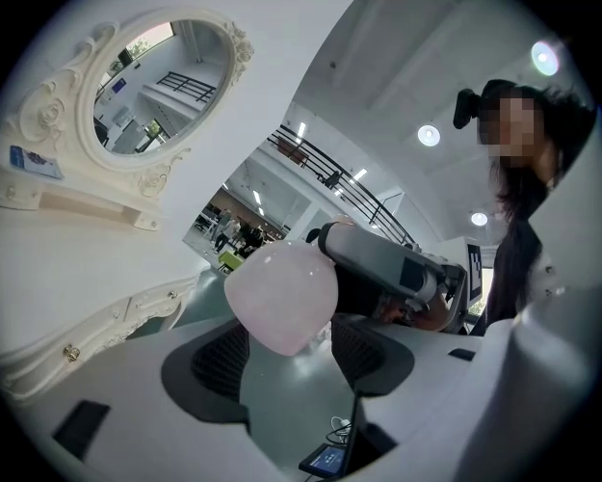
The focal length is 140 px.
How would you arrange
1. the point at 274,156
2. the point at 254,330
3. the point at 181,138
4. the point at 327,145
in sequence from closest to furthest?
the point at 254,330 < the point at 181,138 < the point at 274,156 < the point at 327,145

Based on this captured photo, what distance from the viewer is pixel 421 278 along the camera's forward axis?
0.088 meters

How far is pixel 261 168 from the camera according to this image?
10.501 feet

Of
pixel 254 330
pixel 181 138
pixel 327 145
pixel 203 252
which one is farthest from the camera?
pixel 327 145

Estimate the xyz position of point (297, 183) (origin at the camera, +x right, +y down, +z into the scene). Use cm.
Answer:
(-8.2, -127.3, 309.1)

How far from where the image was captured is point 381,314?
13.2cm

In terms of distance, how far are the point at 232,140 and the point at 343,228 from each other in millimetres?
1045

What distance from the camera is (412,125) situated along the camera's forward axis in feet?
8.903

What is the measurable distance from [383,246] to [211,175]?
110.7 cm

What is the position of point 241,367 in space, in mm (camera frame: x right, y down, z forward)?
(-39, 84, 73)

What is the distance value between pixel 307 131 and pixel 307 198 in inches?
120.21

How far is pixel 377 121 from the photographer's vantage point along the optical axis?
3088 mm

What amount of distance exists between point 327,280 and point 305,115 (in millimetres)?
5484

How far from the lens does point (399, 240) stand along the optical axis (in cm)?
402.8

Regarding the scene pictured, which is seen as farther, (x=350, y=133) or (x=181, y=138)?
(x=350, y=133)

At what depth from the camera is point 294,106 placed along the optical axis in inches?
144.48

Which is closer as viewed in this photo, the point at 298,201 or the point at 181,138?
the point at 181,138

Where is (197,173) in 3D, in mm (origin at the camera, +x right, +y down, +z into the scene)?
(-605, -404, 700)

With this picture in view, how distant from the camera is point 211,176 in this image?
2.826 ft

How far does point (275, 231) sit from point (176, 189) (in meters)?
5.295

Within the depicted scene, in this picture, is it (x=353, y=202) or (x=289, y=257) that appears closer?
(x=289, y=257)

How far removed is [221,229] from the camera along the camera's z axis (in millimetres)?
4890

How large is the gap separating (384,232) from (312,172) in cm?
270.4
